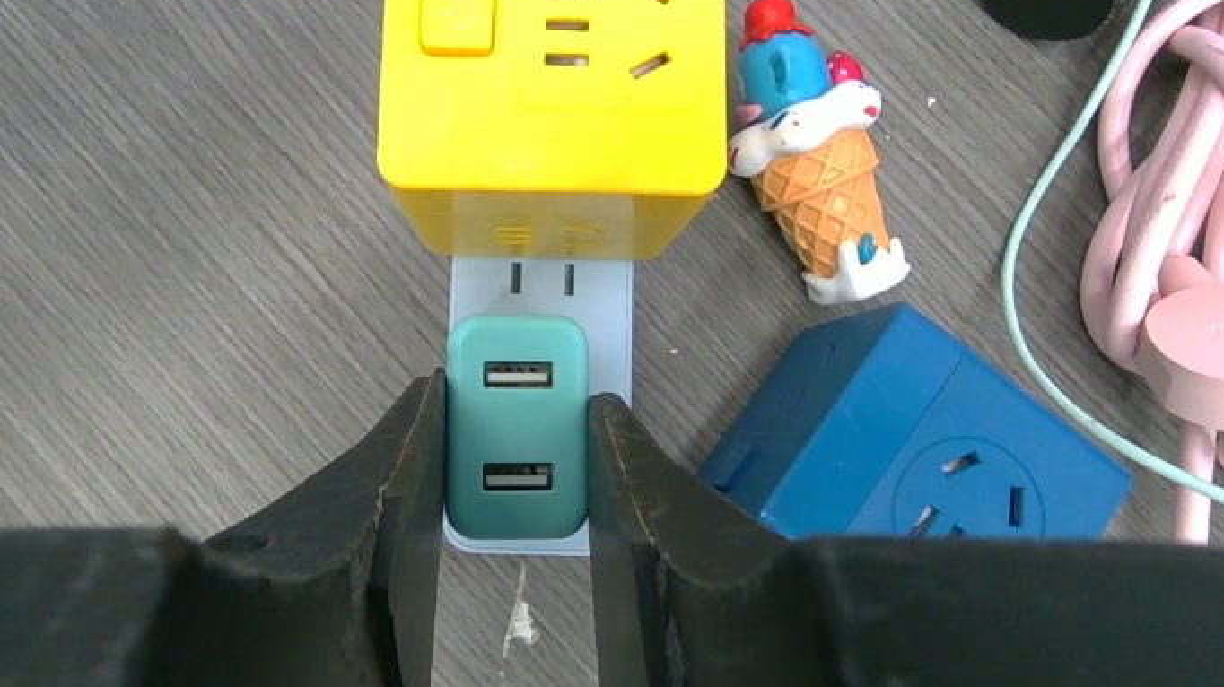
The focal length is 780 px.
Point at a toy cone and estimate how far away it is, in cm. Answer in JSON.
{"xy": [821, 156], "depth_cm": 18.7}
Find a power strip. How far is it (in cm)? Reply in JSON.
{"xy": [542, 278], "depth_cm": 18.6}
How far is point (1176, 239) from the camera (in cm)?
20.6
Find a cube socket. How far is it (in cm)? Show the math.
Pixel: (551, 40)
Endpoints: (379, 75), (725, 75)
Apparent size = 725 - 379 = 346 px
Real size ≈ 5.9 cm
Depth = focal length * real size / apparent size = 780 * 5.9 / 346 = 13.3 cm
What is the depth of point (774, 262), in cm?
21.8
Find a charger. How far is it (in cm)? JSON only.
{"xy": [517, 443], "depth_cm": 13.7}
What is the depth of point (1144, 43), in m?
0.207
